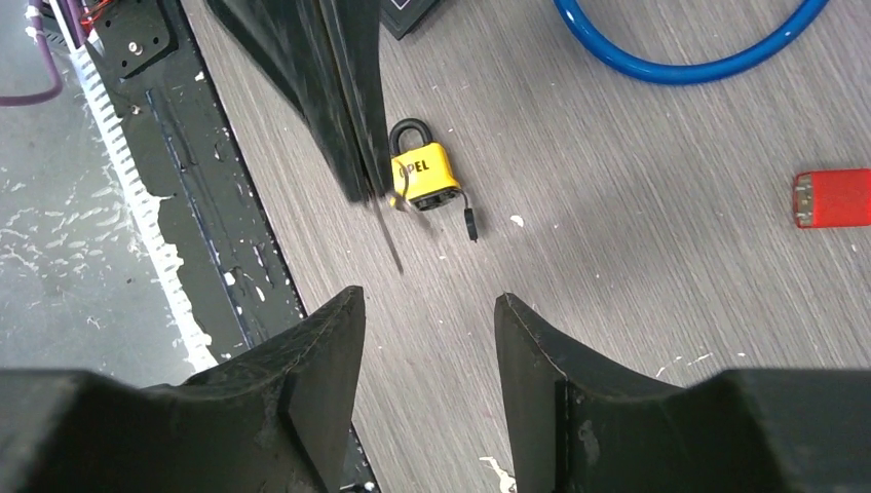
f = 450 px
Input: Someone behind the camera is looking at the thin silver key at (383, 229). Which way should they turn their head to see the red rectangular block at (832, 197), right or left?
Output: right
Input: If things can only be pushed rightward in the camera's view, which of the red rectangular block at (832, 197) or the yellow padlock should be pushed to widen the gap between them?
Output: the red rectangular block
